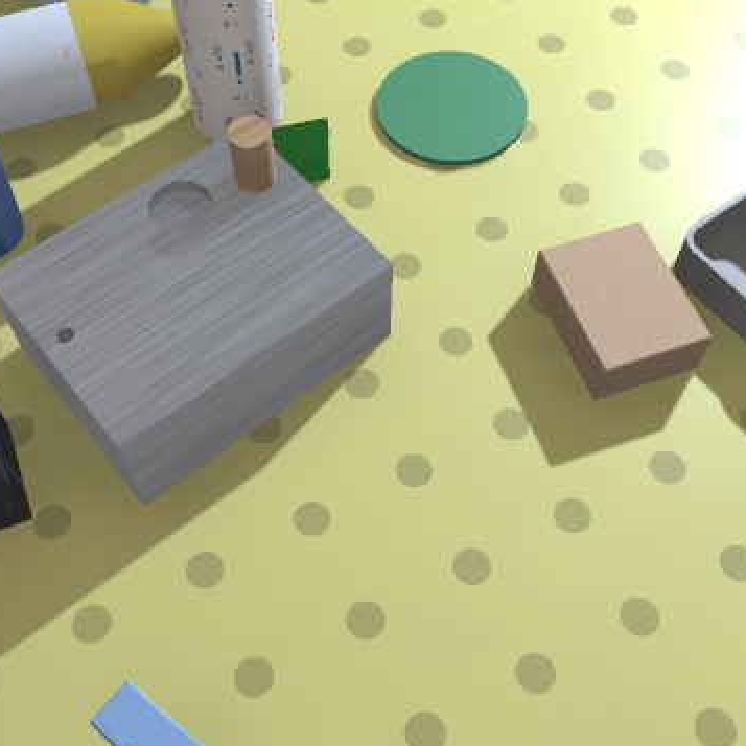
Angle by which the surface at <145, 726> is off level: 0 deg
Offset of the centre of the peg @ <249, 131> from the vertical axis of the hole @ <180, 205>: 0.040 m
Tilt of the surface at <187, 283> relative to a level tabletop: 0 deg
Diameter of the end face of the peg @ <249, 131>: 0.021 m
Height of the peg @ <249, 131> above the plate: 0.032 m
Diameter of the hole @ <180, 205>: 0.032 m
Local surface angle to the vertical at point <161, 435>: 0 deg
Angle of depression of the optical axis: 59 deg
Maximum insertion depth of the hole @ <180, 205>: 0.008 m
